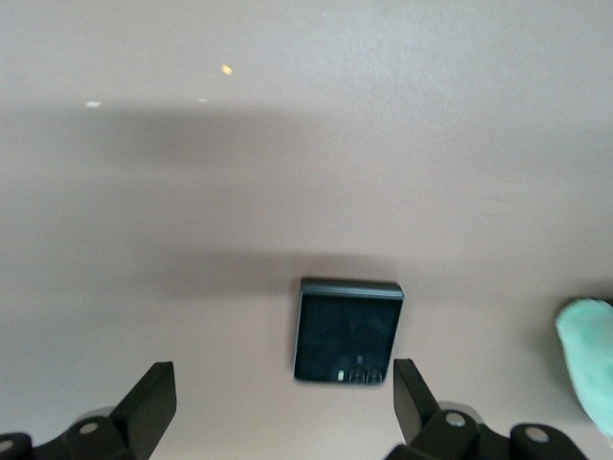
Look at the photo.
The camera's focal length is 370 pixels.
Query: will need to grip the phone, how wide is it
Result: 6.9 cm.
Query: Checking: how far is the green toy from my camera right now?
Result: 24.8 cm.
